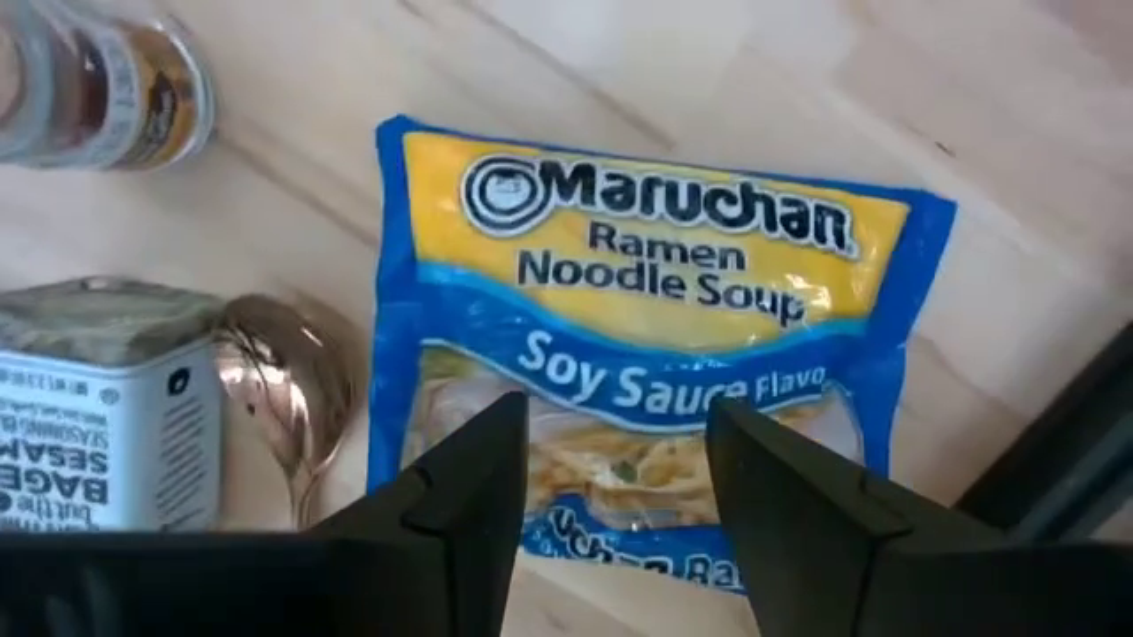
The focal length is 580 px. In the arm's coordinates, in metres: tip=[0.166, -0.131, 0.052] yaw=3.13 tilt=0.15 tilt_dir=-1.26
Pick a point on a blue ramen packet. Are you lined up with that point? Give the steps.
Blue ramen packet: pixel (639, 370)
Spot straight below the gripper: (617, 380)
Gap right in the image ≈ 0.005 m
Gap up in the image ≈ 0.002 m
Image right, in the arm's axes = (cos(yaw), sin(yaw)) = (cos(3.13), sin(3.13)) = (-1.000, 0.012)
Image up, in the arm's axes = (-sin(yaw), cos(yaw)) = (-0.012, -1.000)
Move = gap right × image right + gap up × image up = 0.005 × (-1.000, 0.012) + 0.002 × (-0.012, -1.000) = (-0.005, -0.002) m
New position = tip + move = (0.166, -0.131) + (-0.005, -0.002) = (0.161, -0.133) m
Length of the move = √((-0.005)² + (-0.002)²) = 0.005 m
Lined up (within 0.02 m)? 0.005 < 0.02, so yes
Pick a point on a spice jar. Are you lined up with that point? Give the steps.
Spice jar: pixel (98, 80)
Spot straight below the gripper: (617, 380)
Gap right in the image ≈ -0.116 m
Gap up in the image ≈ 0.065 m
Image right, in the arm's axes = (cos(yaw), sin(yaw)) = (cos(3.13), sin(3.13)) = (-1.000, 0.012)
Image up, in the arm's axes = (-sin(yaw), cos(yaw)) = (-0.012, -1.000)
Move = gap right × image right + gap up × image up = -0.116 × (-1.000, 0.012) + 0.065 × (-0.012, -1.000) = (0.115, -0.066) m
New position = tip + move = (0.166, -0.131) + (0.115, -0.066) = (0.281, -0.197) m
Length of the move = √(0.115² + (-0.066)²) = 0.133 m
Lined up (within 0.02 m)? 0.133 ≥ 0.02, so no
